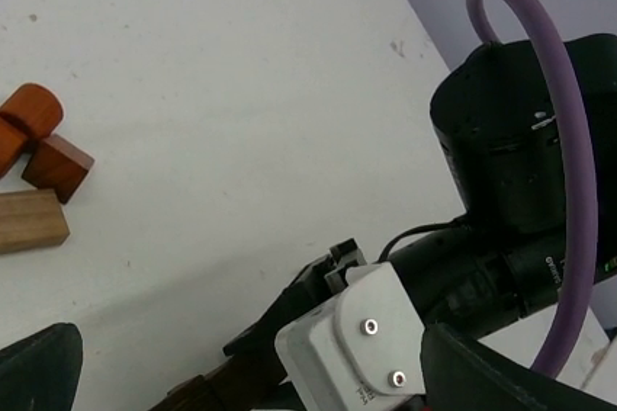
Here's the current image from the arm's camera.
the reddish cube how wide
roughly 30 millimeters
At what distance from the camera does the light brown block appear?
Depth: 300 millimeters.
